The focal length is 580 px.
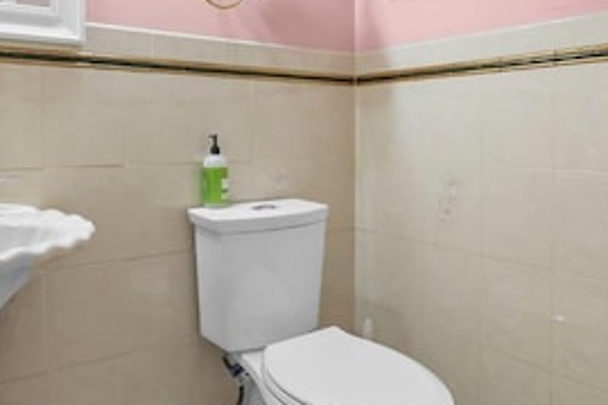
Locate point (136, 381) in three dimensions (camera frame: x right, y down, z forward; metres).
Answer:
(-0.45, 0.46, 1.58)

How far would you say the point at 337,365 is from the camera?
4.58 ft

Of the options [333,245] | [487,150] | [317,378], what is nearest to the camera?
[317,378]

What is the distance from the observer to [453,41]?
1.62 m

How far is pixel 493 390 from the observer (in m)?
1.64

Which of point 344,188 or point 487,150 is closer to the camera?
point 487,150

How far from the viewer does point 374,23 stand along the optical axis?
187 cm

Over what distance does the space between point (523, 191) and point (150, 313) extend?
1.02 meters

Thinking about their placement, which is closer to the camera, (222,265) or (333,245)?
(222,265)

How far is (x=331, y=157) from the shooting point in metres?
1.90

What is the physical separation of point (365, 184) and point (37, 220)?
3.53 feet

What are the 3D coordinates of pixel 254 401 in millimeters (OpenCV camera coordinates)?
(-139, 519, 1636)

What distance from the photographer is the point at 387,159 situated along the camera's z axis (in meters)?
1.86

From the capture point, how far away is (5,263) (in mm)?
916

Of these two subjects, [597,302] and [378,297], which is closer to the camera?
[597,302]

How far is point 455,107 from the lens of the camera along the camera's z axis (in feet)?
5.36

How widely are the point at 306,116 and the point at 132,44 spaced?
60 cm

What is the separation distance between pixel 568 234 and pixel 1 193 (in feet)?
4.38

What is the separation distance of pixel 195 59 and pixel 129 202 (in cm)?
43

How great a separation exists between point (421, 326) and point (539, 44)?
88cm

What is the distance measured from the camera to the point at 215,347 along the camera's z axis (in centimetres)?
170

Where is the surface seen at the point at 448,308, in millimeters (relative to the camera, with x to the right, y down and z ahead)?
(405, 287, 1723)

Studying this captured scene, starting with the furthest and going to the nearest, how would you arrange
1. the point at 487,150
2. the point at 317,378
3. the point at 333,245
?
the point at 333,245 > the point at 487,150 > the point at 317,378
